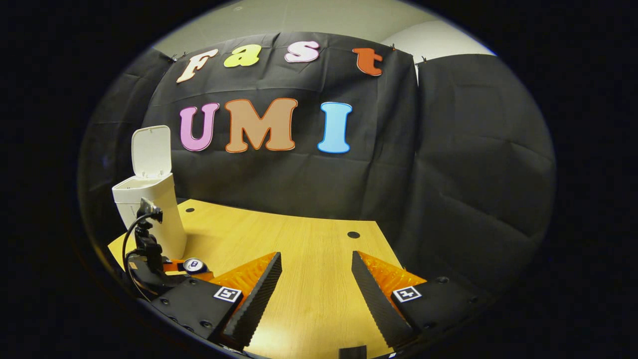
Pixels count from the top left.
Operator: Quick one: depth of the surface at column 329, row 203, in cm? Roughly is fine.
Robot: 82 cm
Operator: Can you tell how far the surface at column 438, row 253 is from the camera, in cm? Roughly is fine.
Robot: 56 cm
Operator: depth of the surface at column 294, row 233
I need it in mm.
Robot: 641 mm
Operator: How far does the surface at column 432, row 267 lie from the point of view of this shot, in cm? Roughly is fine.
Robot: 57 cm
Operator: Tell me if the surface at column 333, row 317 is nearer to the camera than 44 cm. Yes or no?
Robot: Yes
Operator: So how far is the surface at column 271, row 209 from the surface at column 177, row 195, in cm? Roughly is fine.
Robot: 69 cm
